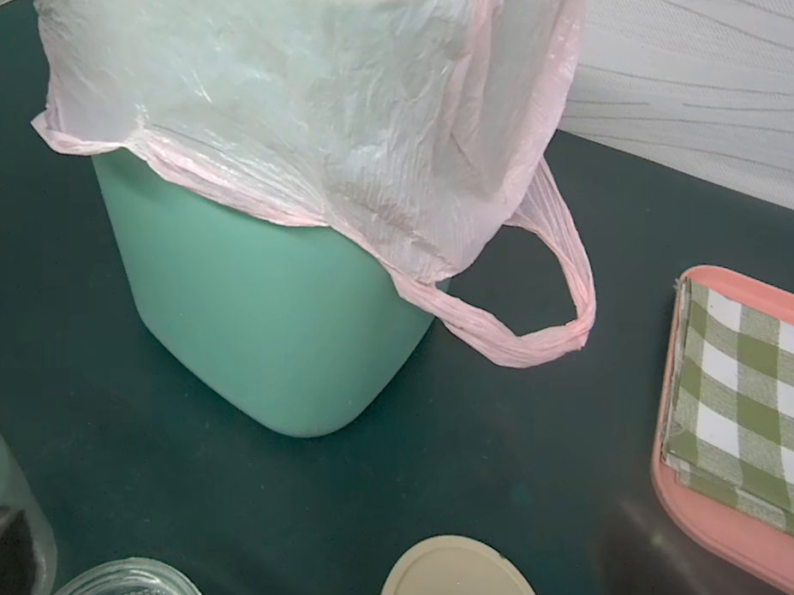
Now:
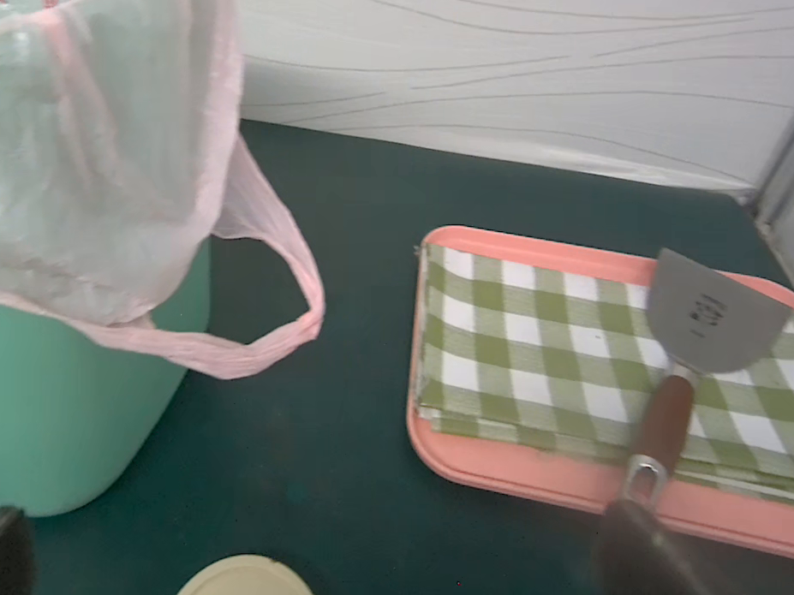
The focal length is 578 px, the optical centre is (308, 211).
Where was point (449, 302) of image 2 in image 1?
[709, 350]
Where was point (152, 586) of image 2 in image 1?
[374, 535]
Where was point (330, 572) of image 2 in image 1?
[551, 588]
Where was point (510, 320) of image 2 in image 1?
[784, 391]
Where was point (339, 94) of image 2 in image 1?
[596, 98]
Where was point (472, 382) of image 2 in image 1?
[732, 446]
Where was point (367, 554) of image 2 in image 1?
[594, 585]
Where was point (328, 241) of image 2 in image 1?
hidden
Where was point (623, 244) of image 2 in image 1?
out of view
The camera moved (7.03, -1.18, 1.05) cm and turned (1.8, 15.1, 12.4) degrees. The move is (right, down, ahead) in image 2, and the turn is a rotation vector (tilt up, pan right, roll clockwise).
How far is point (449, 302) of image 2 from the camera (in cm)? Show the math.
Same point in image 1: (709, 350)
Lens distortion: small, but non-square pixels can throw off triangulation
Estimated depth ~ 44.7 cm
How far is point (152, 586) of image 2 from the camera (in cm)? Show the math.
Same point in image 1: (374, 535)
Lens distortion: small, but non-square pixels can throw off triangulation
Estimated depth ~ 29.7 cm
